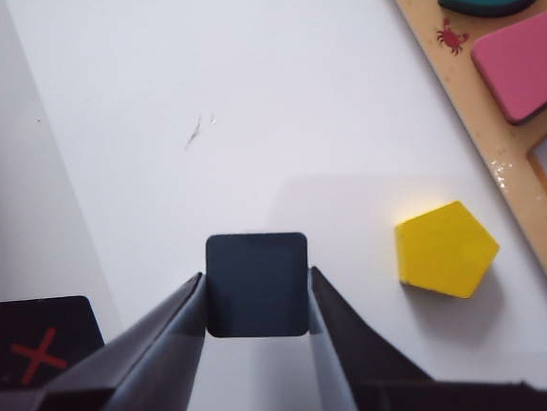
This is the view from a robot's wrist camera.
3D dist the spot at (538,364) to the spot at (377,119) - 10.9 centimeters.
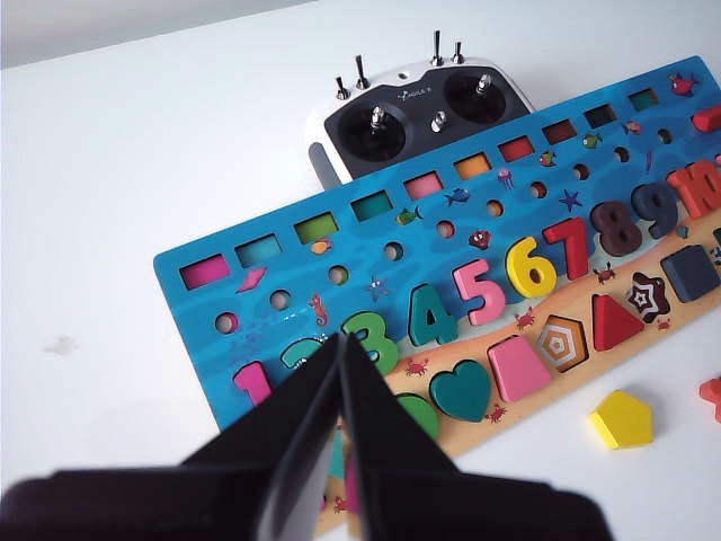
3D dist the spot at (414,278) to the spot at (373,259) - 2.8 centimeters.
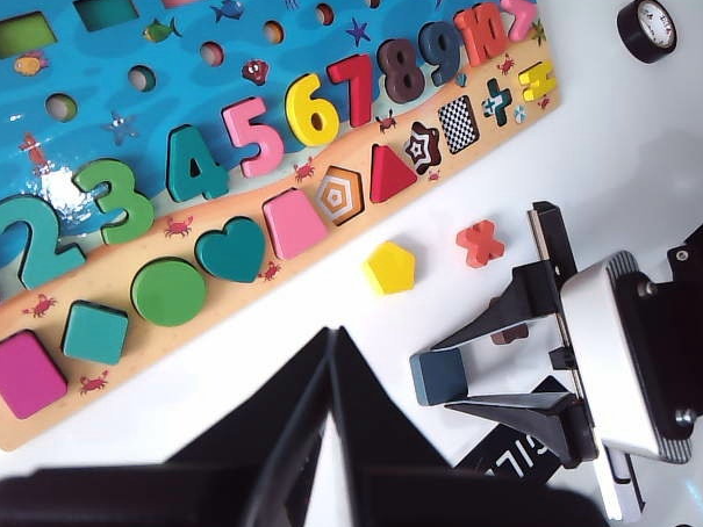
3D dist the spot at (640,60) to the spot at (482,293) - 32.0 centimeters.
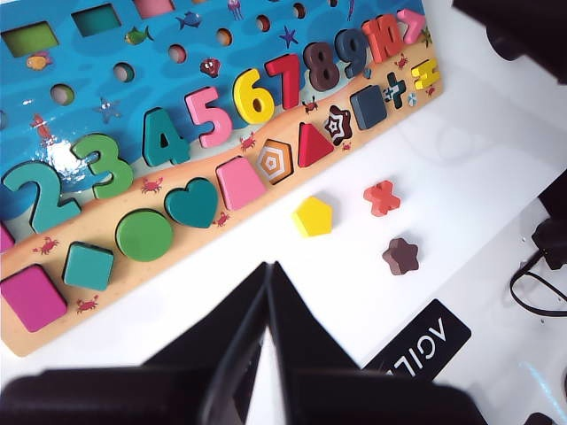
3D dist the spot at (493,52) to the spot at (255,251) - 41.5 centimeters.
